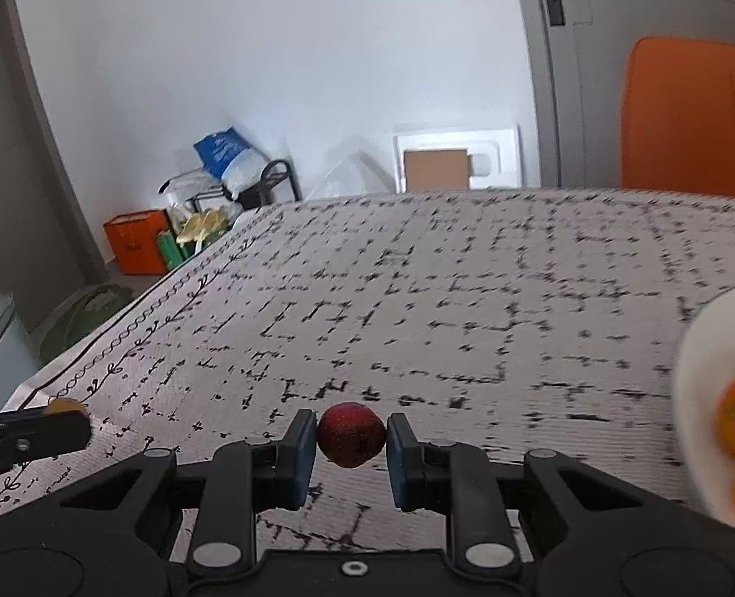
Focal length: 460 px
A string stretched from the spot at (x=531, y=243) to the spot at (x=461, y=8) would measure 1.41 metres.
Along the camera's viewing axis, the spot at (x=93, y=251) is 2.44 metres out.
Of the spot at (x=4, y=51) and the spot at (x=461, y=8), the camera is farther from the spot at (x=4, y=51).
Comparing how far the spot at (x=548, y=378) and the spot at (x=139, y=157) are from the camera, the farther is the spot at (x=139, y=157).
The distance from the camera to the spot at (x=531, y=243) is 0.34 metres.
